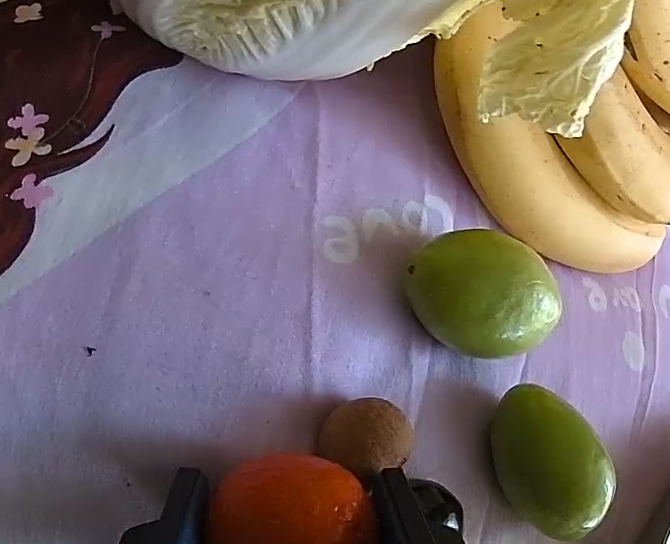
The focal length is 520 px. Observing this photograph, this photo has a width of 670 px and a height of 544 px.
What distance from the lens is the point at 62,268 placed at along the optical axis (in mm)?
116

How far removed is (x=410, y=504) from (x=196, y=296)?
73 mm

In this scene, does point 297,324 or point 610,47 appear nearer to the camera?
point 610,47

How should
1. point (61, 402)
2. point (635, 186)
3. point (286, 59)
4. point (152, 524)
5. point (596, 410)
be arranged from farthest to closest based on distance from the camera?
point (596, 410)
point (635, 186)
point (286, 59)
point (61, 402)
point (152, 524)

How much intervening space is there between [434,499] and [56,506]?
0.318 ft

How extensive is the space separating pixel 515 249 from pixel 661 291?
15.3cm

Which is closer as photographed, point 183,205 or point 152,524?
point 152,524

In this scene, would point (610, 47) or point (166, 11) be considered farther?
point (166, 11)

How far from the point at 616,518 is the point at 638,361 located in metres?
0.071

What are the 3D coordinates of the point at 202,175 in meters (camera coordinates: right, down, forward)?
(-0.036, -0.028, 0.139)

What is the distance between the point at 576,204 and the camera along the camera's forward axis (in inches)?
6.96

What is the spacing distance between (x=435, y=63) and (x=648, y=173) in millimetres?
84

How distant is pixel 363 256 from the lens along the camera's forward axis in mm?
154

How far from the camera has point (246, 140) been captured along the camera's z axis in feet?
0.486

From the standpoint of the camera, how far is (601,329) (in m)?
0.201

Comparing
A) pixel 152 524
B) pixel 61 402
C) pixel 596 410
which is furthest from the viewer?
pixel 596 410

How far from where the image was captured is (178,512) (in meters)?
0.090

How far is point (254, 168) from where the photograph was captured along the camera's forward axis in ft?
0.480

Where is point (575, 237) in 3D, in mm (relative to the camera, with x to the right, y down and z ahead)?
(92, -16, 184)

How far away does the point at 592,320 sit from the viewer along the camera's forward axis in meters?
0.200

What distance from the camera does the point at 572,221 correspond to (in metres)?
0.179

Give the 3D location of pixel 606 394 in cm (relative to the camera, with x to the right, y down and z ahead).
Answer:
(11.4, 4.6, 19.0)

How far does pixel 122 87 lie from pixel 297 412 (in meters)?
0.107
